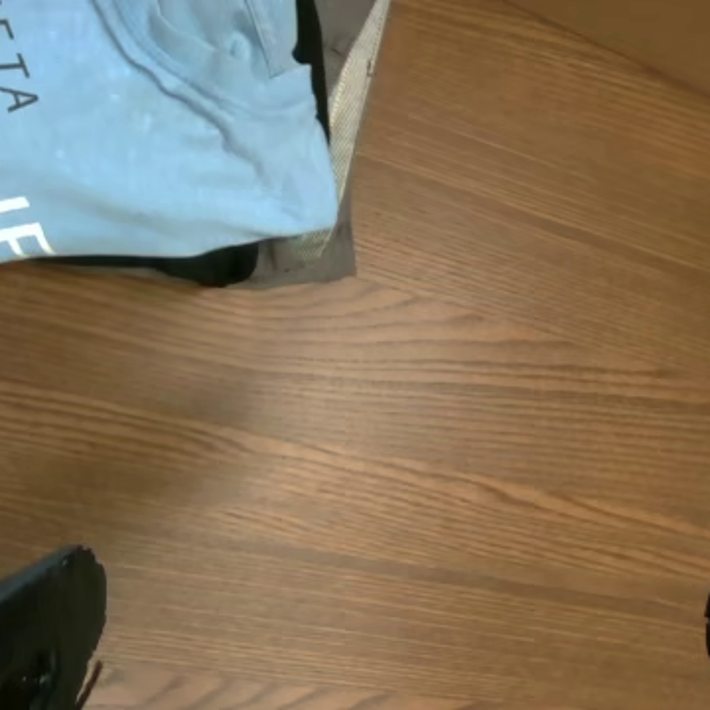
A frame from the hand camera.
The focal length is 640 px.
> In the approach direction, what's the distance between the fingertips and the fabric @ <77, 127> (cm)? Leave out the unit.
25.1
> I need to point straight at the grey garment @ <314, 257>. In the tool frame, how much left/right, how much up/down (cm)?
left: 6.0, down: 4.8
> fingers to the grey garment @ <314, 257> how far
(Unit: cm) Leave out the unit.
32.2
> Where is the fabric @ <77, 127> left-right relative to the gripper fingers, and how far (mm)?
left: 160
